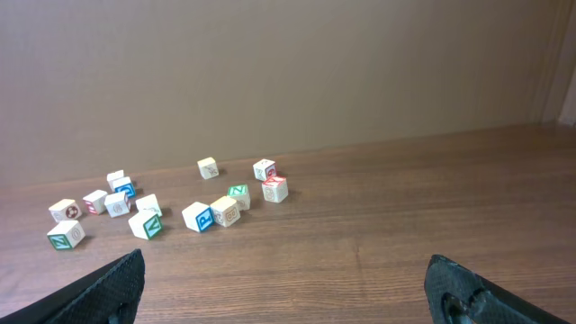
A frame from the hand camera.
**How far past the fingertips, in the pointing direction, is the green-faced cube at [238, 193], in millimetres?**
321mm

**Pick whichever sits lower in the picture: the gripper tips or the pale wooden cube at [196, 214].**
the gripper tips

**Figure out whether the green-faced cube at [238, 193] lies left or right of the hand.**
left

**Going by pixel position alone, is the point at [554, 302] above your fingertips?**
no

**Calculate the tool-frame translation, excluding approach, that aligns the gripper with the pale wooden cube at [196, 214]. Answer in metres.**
0.129m to the left, 0.172m down

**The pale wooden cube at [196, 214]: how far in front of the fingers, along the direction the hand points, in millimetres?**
276mm

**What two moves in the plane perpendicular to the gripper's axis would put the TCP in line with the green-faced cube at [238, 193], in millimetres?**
74mm to the left, 162mm down

